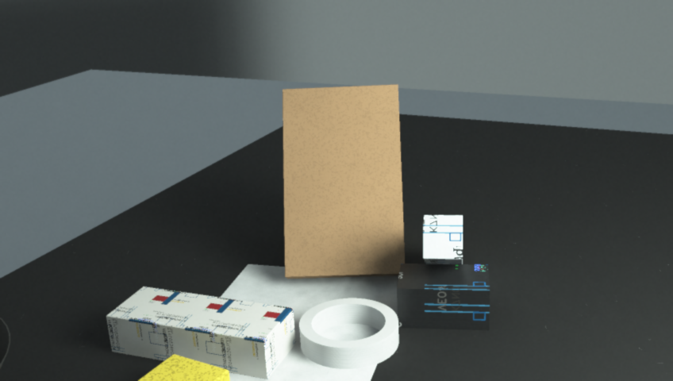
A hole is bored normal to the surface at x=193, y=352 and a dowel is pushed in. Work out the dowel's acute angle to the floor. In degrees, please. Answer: 0 degrees
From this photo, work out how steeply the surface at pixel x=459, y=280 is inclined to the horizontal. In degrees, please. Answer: 0 degrees
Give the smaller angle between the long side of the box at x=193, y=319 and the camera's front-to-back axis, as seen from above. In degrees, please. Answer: 68 degrees
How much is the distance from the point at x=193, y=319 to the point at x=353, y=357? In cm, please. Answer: 17 centimeters
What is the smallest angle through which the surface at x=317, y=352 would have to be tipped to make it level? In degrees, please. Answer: 90 degrees
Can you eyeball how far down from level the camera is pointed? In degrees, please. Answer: 20 degrees
